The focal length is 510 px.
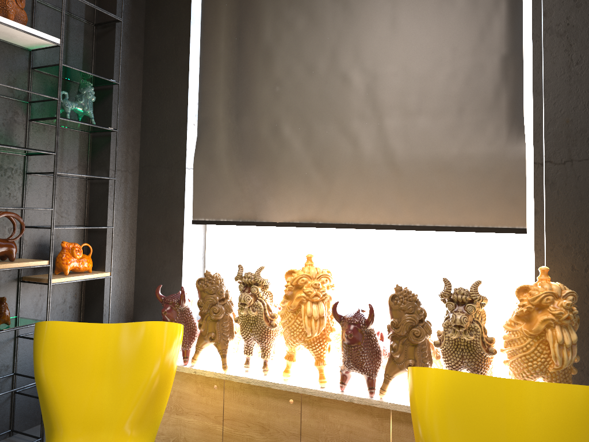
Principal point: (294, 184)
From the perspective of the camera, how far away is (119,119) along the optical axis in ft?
12.1

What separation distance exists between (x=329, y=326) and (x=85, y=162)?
2177 mm

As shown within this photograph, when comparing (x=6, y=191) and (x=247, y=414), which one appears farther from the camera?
(x=6, y=191)

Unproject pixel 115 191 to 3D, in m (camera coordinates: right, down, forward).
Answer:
(-1.28, 0.06, 3.66)

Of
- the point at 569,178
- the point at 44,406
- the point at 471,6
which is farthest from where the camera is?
the point at 471,6

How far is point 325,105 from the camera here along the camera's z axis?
10.7ft

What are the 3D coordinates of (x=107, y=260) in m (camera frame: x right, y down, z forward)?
(-1.31, 0.54, 3.58)

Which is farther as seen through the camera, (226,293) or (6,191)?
(6,191)

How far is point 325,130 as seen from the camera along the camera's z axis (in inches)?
128

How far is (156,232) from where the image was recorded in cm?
376

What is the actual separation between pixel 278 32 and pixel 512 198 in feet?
5.98

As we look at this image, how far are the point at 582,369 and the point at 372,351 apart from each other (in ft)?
3.24

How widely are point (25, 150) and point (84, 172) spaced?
0.73 metres

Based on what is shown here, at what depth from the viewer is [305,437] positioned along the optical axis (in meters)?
2.52

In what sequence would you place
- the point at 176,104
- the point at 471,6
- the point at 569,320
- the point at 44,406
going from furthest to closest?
the point at 176,104
the point at 471,6
the point at 44,406
the point at 569,320

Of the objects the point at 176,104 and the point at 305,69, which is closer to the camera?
the point at 305,69

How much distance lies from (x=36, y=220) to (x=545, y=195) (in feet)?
9.84

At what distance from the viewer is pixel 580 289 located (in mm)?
2408

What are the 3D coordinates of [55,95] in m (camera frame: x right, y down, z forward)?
(-1.60, -0.59, 3.41)

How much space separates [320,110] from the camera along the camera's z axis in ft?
10.7

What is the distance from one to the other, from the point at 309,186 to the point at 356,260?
607 mm

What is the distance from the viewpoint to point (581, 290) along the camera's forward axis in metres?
2.41

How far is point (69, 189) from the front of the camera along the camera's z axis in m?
3.51
